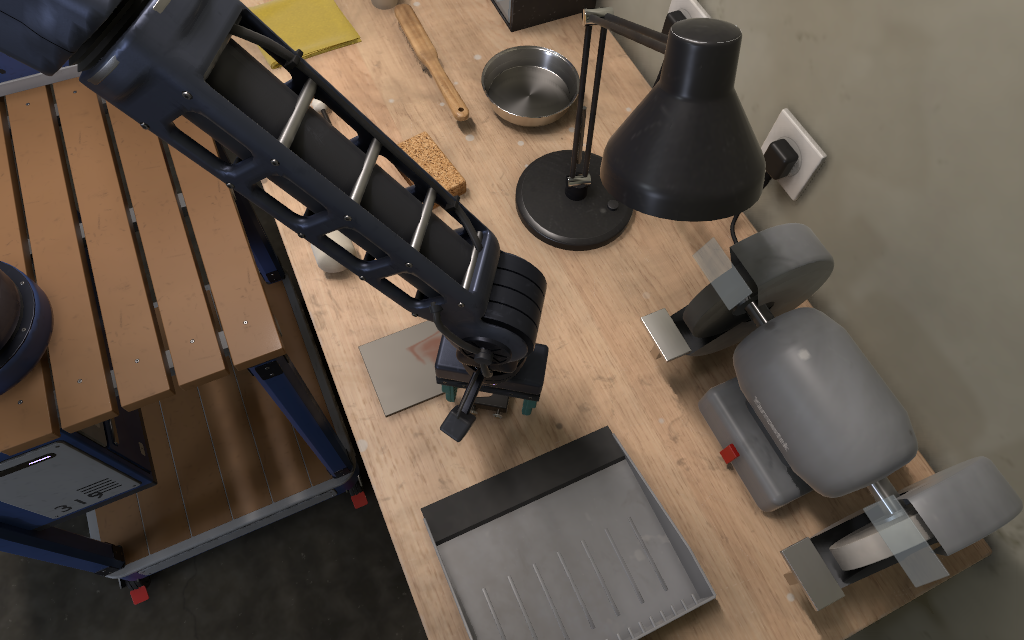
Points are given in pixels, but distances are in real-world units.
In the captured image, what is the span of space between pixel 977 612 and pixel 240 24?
1.009 metres

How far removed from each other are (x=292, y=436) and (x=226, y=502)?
19.1 cm

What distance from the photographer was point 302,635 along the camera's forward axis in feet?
4.835

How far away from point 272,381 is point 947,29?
2.960 ft

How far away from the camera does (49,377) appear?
85.8 cm

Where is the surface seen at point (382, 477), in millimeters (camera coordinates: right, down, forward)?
(-149, 181, 766)

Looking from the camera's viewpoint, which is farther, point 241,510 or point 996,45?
point 241,510

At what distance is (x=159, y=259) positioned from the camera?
92.8cm

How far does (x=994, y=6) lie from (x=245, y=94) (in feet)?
1.957

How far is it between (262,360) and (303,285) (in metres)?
0.114

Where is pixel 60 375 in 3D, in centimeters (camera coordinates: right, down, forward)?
(-57.3, 7.0, 84.5)

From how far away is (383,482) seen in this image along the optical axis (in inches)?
30.05

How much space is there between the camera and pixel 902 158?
690 millimetres

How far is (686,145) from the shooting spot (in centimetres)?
49.9

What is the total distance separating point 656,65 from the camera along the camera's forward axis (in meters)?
1.042

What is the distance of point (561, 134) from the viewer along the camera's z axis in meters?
1.016

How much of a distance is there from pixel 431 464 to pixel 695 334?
341 mm

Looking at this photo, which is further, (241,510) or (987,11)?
(241,510)

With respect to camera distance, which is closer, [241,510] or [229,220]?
[229,220]

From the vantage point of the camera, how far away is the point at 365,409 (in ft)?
2.631

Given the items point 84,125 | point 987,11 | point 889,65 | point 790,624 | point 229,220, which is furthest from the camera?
point 84,125

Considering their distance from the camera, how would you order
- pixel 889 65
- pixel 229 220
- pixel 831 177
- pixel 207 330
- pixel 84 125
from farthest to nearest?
pixel 84 125 > pixel 229 220 > pixel 207 330 > pixel 831 177 > pixel 889 65

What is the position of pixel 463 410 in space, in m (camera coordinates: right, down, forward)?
(-0.046, 0.086, 0.631)
